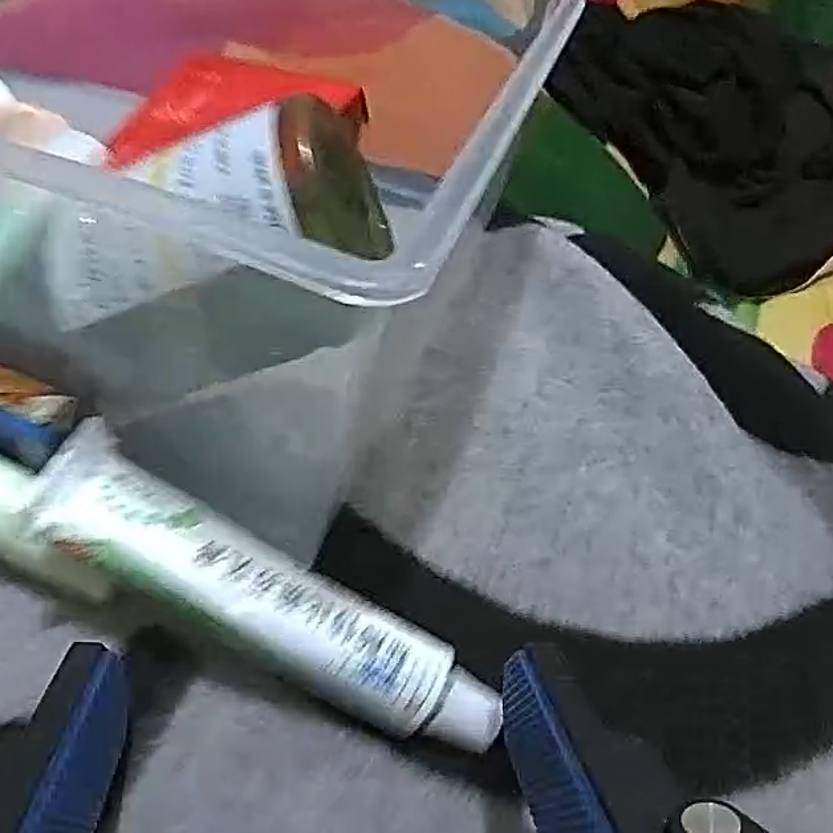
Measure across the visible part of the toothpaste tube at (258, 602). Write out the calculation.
Actual span ≈ 8.4 cm
Edges: (49, 467), (484, 748)
Span in the image = sqrt((484 - 49)^2 + (748 - 467)^2) = 518 px
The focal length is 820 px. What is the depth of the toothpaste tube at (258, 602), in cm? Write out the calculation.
Distance = focal length * actual span / span in the image = 820 * 8.4 / 518 = 13.3 cm
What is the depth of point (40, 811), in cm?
7.8
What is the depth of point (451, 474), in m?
0.169
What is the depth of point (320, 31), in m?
0.219
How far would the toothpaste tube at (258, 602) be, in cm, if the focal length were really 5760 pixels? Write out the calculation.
Distance = focal length * actual span / span in the image = 5760 * 8.4 / 518 = 93.4 cm
